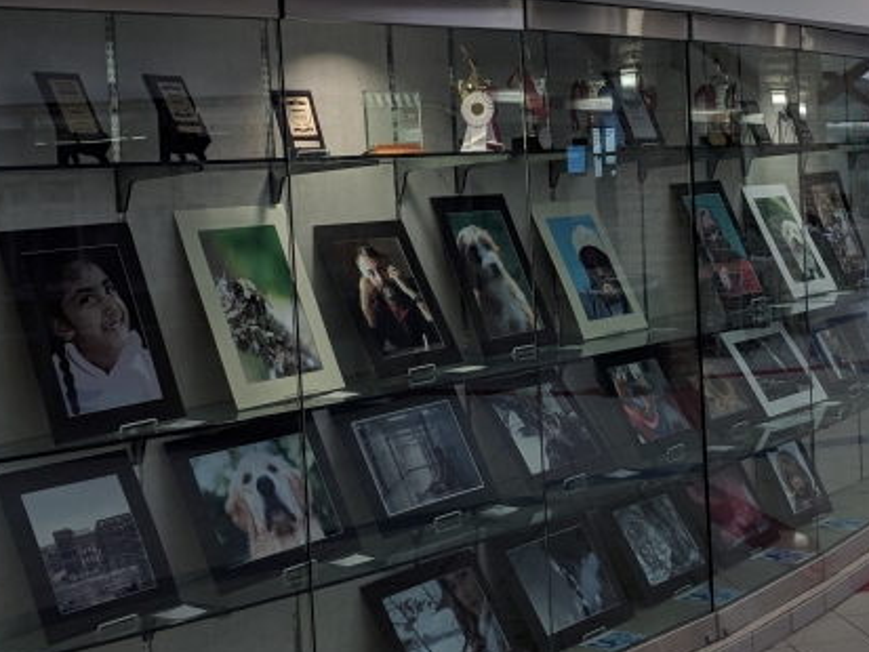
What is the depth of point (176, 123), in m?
3.66
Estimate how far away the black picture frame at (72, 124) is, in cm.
344.5
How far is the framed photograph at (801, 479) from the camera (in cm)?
583.2
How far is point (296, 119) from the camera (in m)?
3.90
